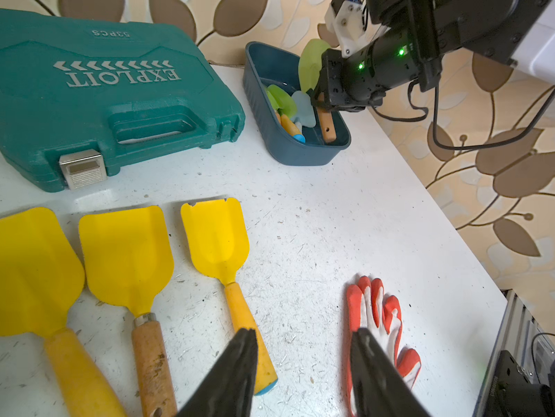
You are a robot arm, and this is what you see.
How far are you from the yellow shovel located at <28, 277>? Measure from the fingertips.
Roughly 247 mm
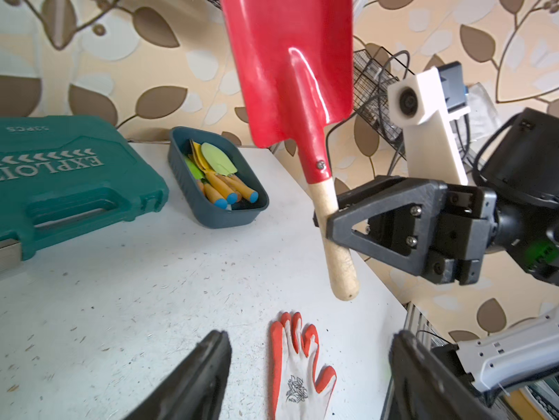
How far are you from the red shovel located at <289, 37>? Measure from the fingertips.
Roughly 149 mm
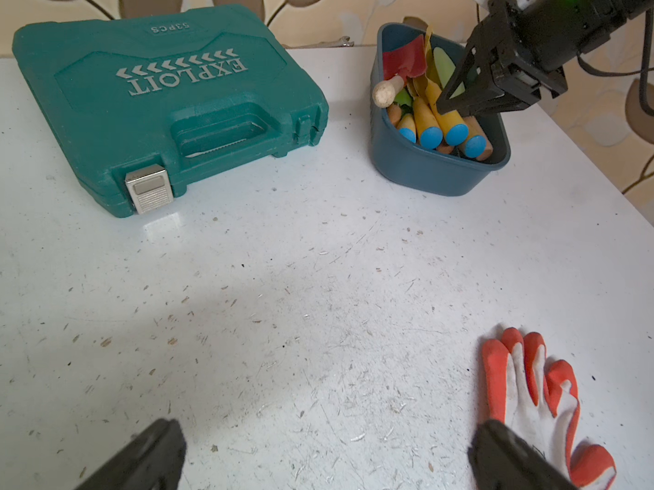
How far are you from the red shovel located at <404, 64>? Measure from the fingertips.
Roughly 435 mm
